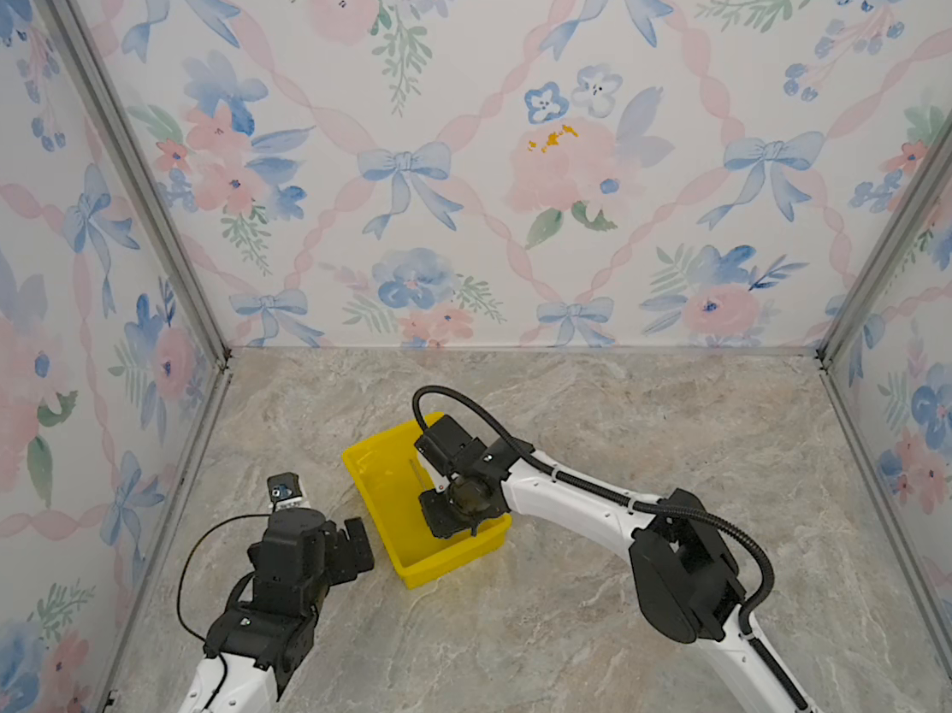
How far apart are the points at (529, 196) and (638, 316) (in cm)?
33.1
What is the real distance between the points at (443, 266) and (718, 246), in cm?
47.0
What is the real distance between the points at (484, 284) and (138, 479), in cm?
65.3
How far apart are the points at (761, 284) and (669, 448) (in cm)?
34.8
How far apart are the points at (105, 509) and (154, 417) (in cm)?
19.4
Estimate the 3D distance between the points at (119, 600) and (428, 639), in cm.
46.4
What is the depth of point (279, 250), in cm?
108.7
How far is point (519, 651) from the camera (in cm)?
87.6
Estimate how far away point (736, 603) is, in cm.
63.3
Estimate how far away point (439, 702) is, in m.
0.834
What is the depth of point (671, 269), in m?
1.123
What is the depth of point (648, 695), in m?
0.839
